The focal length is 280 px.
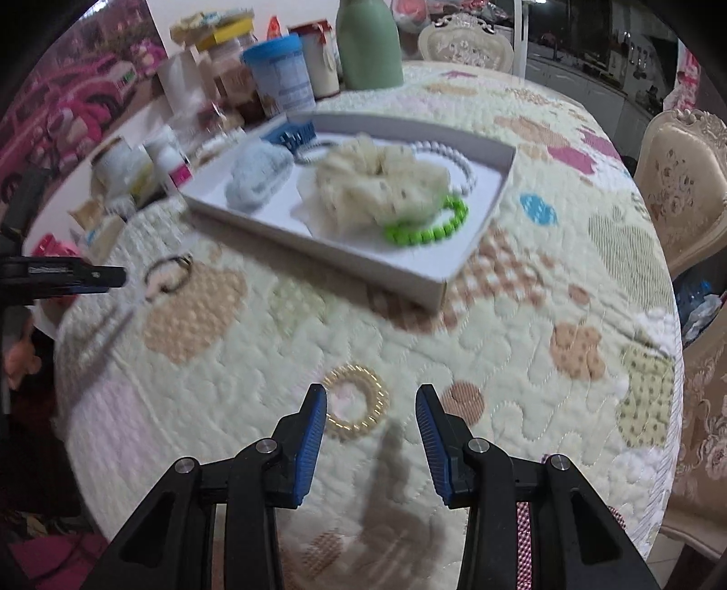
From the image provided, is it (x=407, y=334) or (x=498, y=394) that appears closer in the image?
(x=498, y=394)

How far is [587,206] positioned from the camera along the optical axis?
212mm

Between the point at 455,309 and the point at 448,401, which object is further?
the point at 455,309

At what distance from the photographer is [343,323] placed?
0.18m

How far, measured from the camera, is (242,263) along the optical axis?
0.738 feet

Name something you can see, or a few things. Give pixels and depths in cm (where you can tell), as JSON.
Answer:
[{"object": "light blue scrunchie", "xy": [256, 177], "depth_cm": 23.7}, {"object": "white tray", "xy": [317, 247], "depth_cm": 18.5}, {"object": "white bead bracelet", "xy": [459, 164]}, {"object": "pink flower charm", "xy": [166, 279], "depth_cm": 23.4}, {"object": "blue-lidded tin", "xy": [279, 73]}, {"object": "green flask", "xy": [368, 43]}]

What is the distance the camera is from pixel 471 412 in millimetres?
144

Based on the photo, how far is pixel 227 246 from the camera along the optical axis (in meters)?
0.24

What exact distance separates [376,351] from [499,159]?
0.24 m

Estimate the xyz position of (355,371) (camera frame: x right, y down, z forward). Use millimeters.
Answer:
(-6, 30, 165)

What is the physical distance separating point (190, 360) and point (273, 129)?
0.32 meters

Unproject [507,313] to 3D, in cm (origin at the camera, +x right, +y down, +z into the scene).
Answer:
(9.4, -0.5, 16.9)

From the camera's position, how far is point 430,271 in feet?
0.62

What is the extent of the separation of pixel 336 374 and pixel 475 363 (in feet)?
0.27

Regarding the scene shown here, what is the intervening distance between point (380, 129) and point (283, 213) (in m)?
0.17

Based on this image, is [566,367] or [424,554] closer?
[424,554]

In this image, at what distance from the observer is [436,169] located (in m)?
0.19

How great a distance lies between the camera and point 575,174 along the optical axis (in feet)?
0.79
